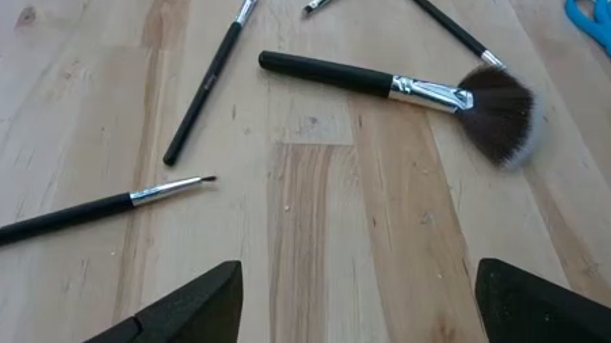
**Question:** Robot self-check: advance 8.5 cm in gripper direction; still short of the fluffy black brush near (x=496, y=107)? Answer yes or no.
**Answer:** Yes.

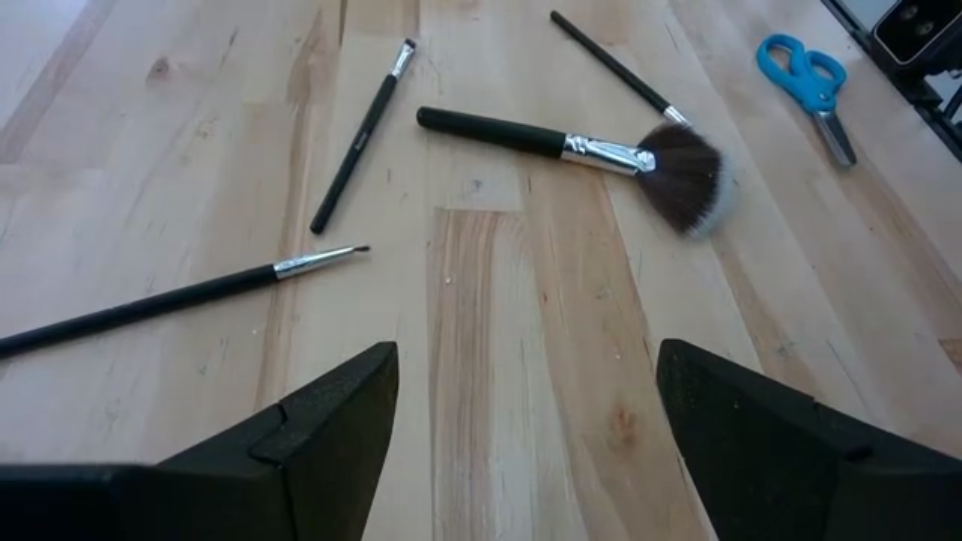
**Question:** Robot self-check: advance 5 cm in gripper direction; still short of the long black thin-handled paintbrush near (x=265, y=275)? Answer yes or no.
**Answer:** Yes.

